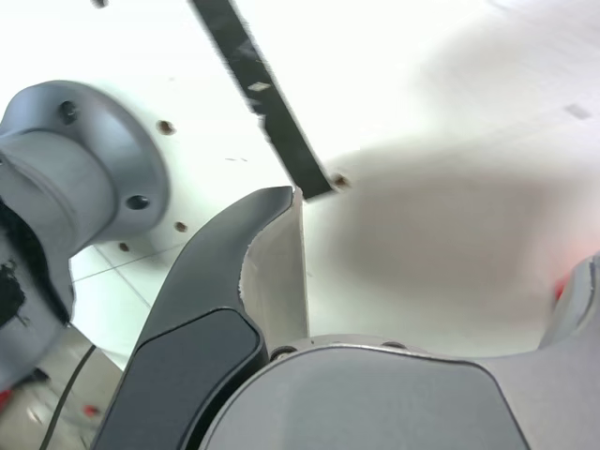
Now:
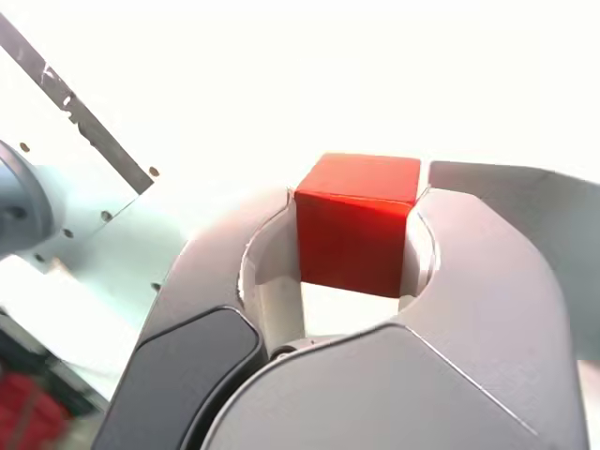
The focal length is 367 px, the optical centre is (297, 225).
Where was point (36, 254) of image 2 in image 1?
[121, 243]
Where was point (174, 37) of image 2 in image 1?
[451, 47]
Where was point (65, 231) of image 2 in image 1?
[177, 224]
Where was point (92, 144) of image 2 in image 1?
[271, 141]
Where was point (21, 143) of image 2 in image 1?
[161, 122]
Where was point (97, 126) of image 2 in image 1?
[288, 121]
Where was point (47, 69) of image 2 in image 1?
[245, 46]
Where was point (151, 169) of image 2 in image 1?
[337, 178]
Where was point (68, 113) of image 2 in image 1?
[256, 102]
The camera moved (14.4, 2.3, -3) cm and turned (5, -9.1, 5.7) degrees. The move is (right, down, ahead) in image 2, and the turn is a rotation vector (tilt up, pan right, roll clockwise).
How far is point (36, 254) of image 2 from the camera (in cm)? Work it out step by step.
In image 1: (121, 243)
Lens distortion: small
Corrected for the turn = (121, 243) rotated by (-5, 9.1, -5.7) degrees = (191, 287)
Shift in x = 191 - 36 = 155 px
Pixels from centre = 191 - 297 = -106 px
Depth = (focal length * move right - pixels from centre * move ahead) / shift = (367 * 14.4 - (-106) * (-3)) / 155 = (5284.8 - 318) / 155 = 4966.8 / 155 = 32.0 cm
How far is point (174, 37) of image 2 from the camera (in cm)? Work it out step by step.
In image 1: (451, 47)
Lens distortion: small
Corrected for the turn = (451, 47) rotated by (-5, 9.1, -5.7) degrees = (498, 55)
Shift in x = 498 - 174 = 324 px
Pixels from centre = 498 - 297 = 201 px
Depth = (focal length * move right - pixels from centre * move ahead) / shift = (367 * 14.4 - 201 * (-3)) / 324 = (5284.8 - (-603)) / 324 = 5887.8 / 324 = 18.2 cm
